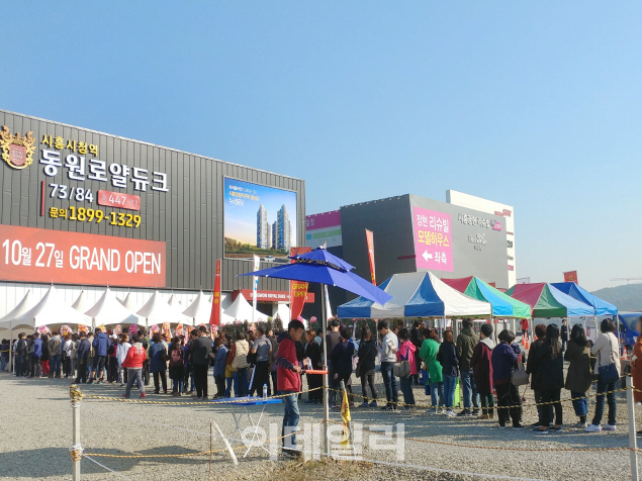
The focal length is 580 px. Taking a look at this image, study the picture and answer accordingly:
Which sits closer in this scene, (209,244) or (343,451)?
(343,451)

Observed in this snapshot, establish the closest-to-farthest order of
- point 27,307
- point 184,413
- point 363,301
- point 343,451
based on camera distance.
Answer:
point 343,451 → point 184,413 → point 363,301 → point 27,307

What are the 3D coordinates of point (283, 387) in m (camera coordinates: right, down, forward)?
(-0.47, 1.84, 7.30)

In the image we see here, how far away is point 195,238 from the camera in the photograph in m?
37.6

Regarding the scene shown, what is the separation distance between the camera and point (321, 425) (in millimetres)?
9164

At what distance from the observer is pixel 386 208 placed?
5683cm

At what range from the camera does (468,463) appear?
705 cm

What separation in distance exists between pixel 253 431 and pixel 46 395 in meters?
9.10

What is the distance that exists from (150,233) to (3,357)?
11750 millimetres

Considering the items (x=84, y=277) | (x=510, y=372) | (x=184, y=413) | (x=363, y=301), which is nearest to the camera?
(x=510, y=372)

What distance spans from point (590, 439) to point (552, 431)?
70 centimetres

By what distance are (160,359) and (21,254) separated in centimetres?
1848

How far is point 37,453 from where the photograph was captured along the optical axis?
7991mm

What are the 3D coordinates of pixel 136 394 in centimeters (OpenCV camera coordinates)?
(-483, 405, 1538)

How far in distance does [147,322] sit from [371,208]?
116ft

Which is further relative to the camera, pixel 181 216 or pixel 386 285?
pixel 181 216

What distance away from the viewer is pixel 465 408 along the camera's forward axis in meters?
10.8

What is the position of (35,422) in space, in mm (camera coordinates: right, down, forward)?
(-5172, 3311, 10623)

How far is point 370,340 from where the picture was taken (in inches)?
464

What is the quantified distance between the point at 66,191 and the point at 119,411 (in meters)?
22.7

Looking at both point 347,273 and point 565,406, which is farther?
point 565,406

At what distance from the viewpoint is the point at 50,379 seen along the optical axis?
20885mm

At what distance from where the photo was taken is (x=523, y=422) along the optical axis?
10202 mm
